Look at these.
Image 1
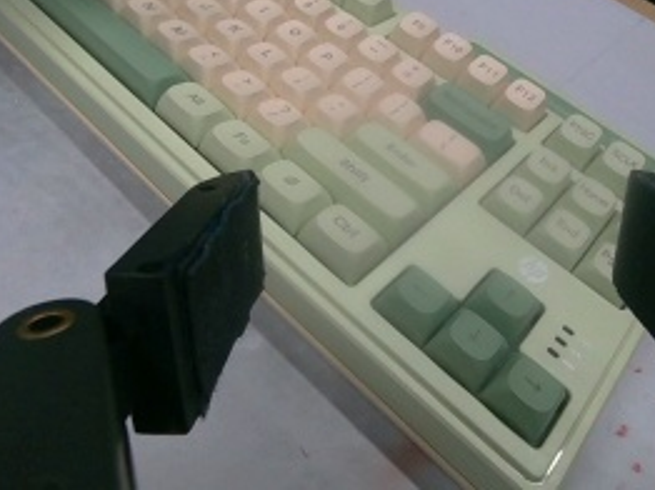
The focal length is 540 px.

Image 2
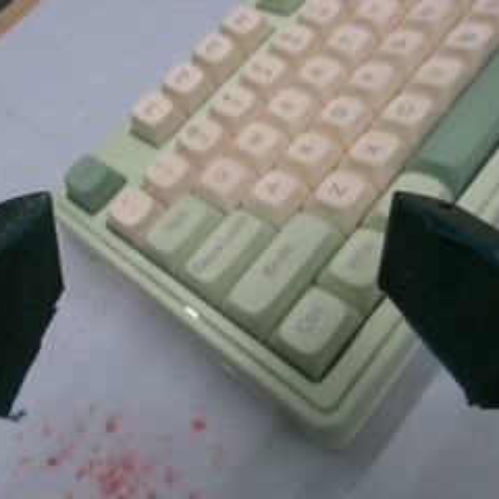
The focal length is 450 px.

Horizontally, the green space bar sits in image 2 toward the right.
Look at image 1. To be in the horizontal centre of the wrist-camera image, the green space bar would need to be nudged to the right.
